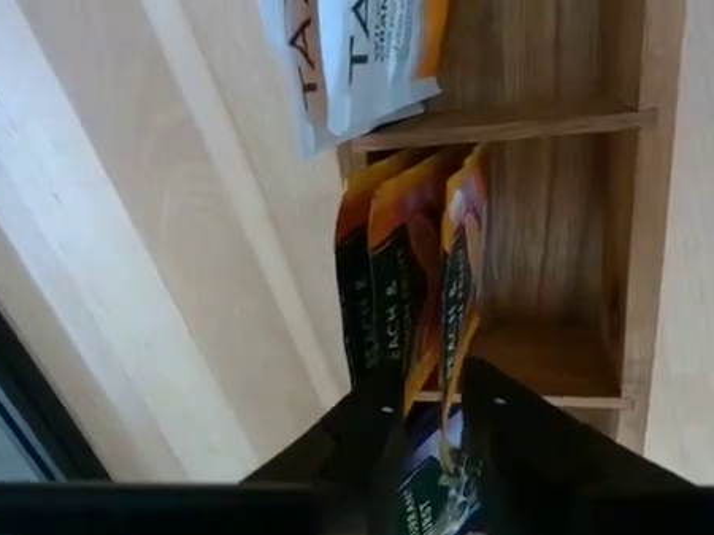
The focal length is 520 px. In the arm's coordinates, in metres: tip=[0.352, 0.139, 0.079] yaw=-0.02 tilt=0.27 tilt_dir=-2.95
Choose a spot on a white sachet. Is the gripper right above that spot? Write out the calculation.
White sachet: pixel (360, 57)
Where the gripper would land: (478, 258)
Error right in the image ≈ -0.017 m
Error up in the image ≈ 0.063 m
Image right, in the arm's axes = (cos(yaw), sin(yaw)) = (cos(-0.02), sin(-0.02)) = (1.000, -0.020)
Image up, in the arm's axes = (-sin(yaw), cos(yaw)) = (0.020, 1.000)
Move = error right × image right + error up × image up = -0.017 × (1.000, -0.020) + 0.063 × (0.020, 1.000) = (-0.016, 0.063) m
Target = tip + move = (0.352, 0.139) + (-0.016, 0.063) = (0.336, 0.202) m
Length of the move = √((-0.016)² + 0.063²) = 0.065 m
Lined up (within 0.02 m)? 0.065 ≥ 0.02, so no
